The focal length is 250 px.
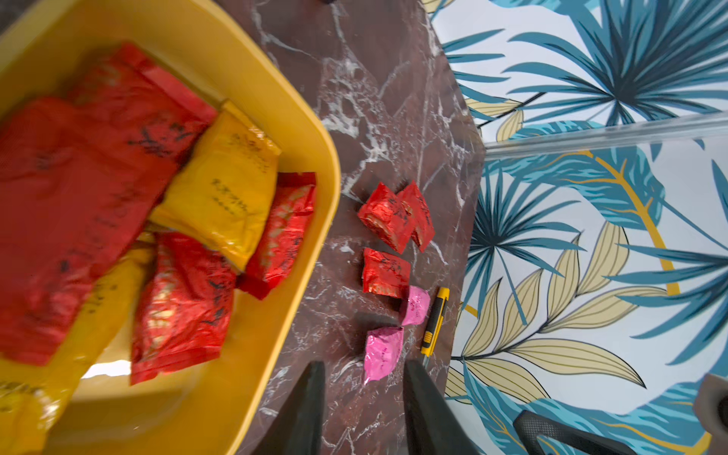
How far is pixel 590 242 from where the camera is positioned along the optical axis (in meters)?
0.58

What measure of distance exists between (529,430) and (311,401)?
19.1 centimetres

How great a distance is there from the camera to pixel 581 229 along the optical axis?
598 mm

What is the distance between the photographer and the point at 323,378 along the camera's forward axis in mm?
91

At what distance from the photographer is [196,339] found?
17.5 centimetres

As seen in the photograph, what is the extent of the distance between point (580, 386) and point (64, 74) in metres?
0.81

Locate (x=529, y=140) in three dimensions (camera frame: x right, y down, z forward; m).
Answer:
(0.465, -0.225, 0.710)

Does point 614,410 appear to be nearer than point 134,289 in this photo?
No

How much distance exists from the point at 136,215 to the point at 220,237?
0.04 metres

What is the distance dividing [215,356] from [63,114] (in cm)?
15.5

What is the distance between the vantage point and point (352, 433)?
0.35m

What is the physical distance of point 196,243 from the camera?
17.0 centimetres

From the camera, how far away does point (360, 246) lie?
34.0 centimetres

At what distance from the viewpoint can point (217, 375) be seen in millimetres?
187

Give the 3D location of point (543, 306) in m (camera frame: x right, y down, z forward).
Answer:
(0.425, 0.176, 0.599)

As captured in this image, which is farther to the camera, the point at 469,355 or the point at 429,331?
the point at 469,355

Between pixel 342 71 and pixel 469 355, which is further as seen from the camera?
pixel 469 355
